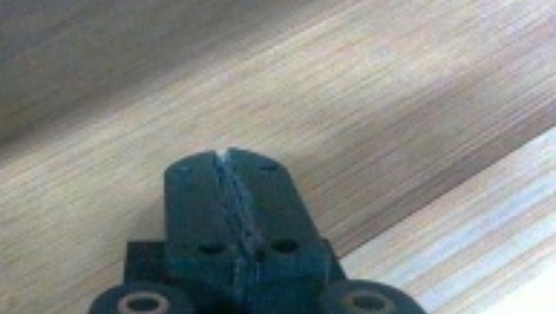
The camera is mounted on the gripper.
viewer distance to the spot at pixel <413, 217> (m): 0.119
distance the spot at pixel <96, 223> to the spot at pixel <462, 266> (m): 0.067
the spot at pixel <243, 252> distance from viewpoint (m): 0.077
nearer of the spot at pixel <341, 286> and the spot at pixel <96, 223>: spot at pixel <341, 286>
the spot at pixel <93, 4> distance from viewpoint (m): 0.151
